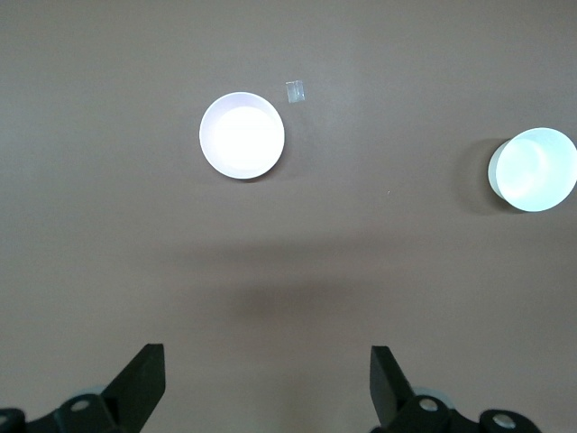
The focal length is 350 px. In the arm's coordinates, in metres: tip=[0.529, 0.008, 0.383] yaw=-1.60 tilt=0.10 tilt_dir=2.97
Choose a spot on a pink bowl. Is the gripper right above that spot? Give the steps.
Pink bowl: at (242, 135)
Where the gripper would land: (288, 214)
Gap right in the image ≈ -0.067 m
Gap up in the image ≈ 0.122 m
Image right, in the arm's axes = (cos(yaw), sin(yaw)) = (cos(-1.60), sin(-1.60)) = (-0.029, -1.000)
Image up, in the arm's axes = (-sin(yaw), cos(yaw)) = (1.000, -0.029)
Move = gap right × image right + gap up × image up = -0.067 × (-0.029, -1.000) + 0.122 × (1.000, -0.029) = (0.124, 0.063) m
New position = tip + move = (0.529, 0.008) + (0.124, 0.063) = (0.653, 0.071) m
Length of the move = √(0.124² + 0.063²) = 0.139 m
Lined up (within 0.02 m)? 0.139 ≥ 0.02, so no
